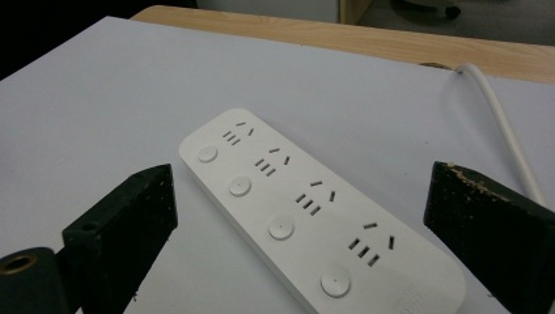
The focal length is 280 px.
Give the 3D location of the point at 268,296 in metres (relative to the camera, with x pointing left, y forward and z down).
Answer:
(0.005, 0.177, 0.087)

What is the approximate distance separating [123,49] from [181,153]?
332 mm

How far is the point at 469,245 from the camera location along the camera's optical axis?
81 millimetres

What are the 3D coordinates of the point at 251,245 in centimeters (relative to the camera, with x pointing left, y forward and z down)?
(1.6, 18.7, 5.8)

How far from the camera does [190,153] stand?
22.4 cm

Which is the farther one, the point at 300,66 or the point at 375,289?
the point at 300,66

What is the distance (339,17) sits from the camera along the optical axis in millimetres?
1434

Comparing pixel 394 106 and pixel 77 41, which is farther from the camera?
pixel 77 41

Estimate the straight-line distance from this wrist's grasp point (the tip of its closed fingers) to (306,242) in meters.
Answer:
0.066

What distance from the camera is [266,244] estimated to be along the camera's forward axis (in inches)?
6.58

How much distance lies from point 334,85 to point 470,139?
13.6 cm

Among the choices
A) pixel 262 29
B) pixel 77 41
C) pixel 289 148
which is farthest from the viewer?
pixel 77 41

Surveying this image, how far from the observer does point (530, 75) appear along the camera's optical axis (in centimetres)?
29.2

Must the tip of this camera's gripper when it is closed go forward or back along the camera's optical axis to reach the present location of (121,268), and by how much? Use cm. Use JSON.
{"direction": "back", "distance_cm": 4.7}

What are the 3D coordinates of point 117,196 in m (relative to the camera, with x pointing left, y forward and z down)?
(0.041, 0.072, 0.010)

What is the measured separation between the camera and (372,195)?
0.212m

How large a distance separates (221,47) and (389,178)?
0.301 meters

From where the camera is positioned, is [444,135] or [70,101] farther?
[70,101]

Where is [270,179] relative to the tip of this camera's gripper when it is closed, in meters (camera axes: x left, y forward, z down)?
(0.013, 0.084, 0.007)

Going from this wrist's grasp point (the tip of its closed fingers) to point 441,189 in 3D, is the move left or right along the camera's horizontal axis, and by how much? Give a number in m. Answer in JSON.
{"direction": "right", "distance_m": 0.044}

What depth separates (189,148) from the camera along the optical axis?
0.745ft

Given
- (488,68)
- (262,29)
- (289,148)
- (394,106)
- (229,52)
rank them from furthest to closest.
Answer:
(262,29)
(229,52)
(488,68)
(394,106)
(289,148)

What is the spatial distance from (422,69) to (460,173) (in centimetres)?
24.9

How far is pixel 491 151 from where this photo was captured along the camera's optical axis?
0.219 meters

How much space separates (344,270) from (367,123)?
15.0 centimetres

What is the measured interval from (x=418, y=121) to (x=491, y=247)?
0.199 meters

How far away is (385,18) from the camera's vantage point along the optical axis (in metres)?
1.615
